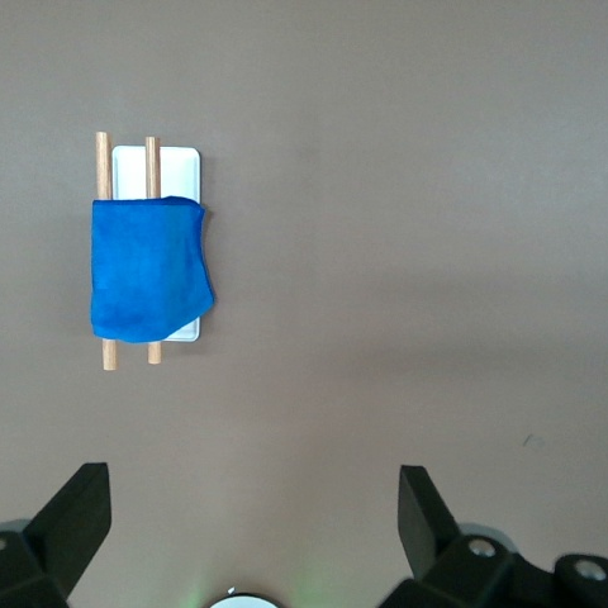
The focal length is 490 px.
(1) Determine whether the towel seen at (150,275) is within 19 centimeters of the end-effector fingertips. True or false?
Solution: False.
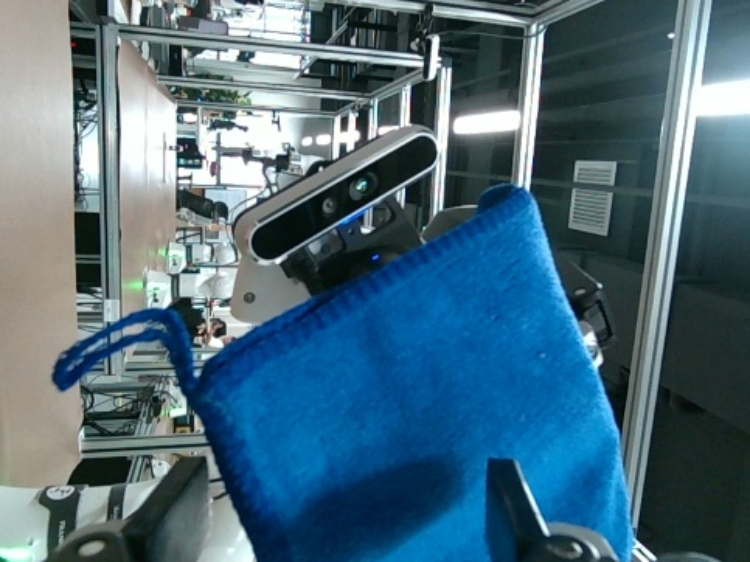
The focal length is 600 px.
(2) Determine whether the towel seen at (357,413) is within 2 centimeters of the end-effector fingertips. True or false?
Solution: False.
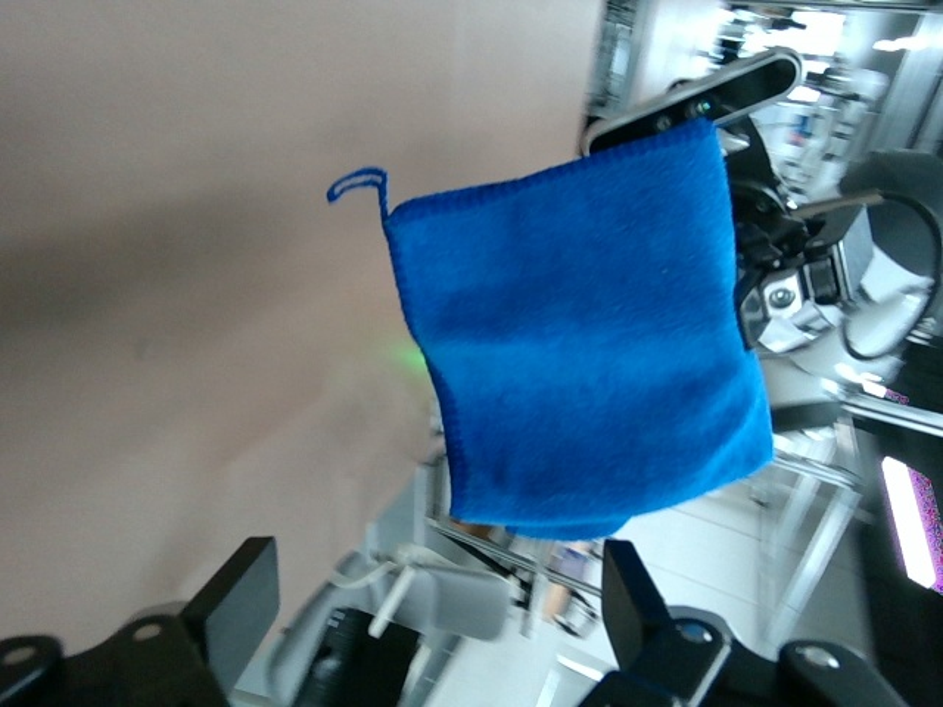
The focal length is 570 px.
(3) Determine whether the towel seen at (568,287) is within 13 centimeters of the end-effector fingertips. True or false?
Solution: True.
